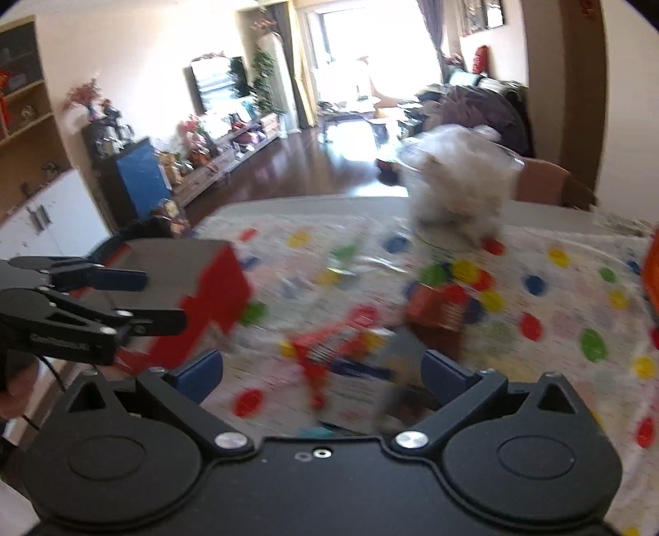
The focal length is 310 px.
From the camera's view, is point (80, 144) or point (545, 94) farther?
point (80, 144)

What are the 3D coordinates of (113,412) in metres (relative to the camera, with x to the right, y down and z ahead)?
(-0.050, 0.031, 0.057)

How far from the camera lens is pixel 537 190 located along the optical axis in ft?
2.169

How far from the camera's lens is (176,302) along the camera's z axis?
508mm

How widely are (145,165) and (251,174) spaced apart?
4.908 feet

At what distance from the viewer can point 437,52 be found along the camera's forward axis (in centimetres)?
320.8

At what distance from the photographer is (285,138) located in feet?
14.458

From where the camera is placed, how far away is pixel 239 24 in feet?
10.458

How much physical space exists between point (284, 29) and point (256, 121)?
5.830 ft

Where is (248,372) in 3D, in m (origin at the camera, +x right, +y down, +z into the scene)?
(-0.095, 0.116, 0.374)

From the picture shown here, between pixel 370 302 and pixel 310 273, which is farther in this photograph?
pixel 310 273

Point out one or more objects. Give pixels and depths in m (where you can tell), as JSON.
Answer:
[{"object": "table", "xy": [535, 288], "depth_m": 0.382}, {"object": "snack packets", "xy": [329, 354]}]

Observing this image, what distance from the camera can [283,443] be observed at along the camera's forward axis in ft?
0.186

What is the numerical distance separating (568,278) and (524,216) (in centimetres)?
19.8

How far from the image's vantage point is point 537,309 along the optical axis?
0.354 m

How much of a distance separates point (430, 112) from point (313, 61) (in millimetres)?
3428

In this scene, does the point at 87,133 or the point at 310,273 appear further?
the point at 87,133

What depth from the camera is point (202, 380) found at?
0.104 metres
